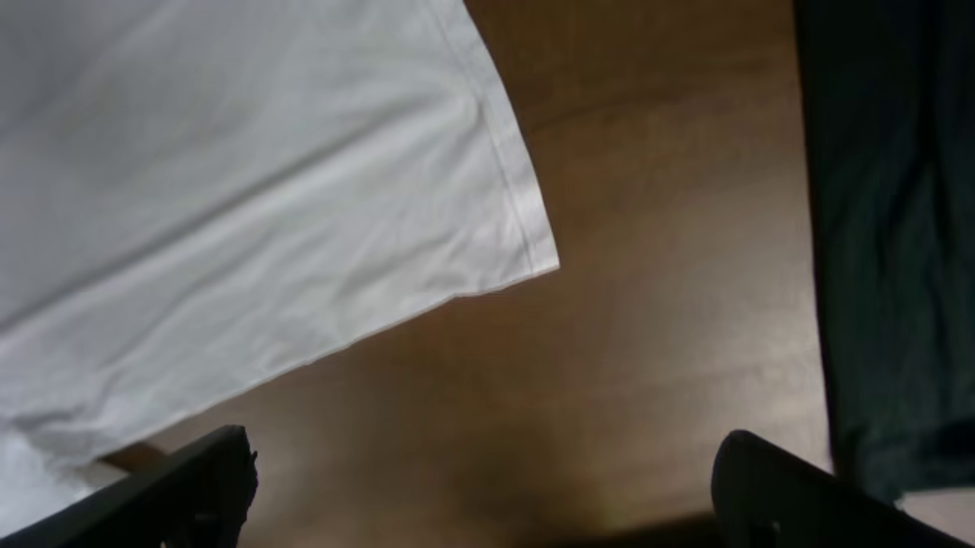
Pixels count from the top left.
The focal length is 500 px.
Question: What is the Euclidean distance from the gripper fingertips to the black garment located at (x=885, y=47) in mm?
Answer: 348

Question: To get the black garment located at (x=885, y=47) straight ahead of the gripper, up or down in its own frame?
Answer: up

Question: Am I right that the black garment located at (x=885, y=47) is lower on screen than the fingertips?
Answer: no

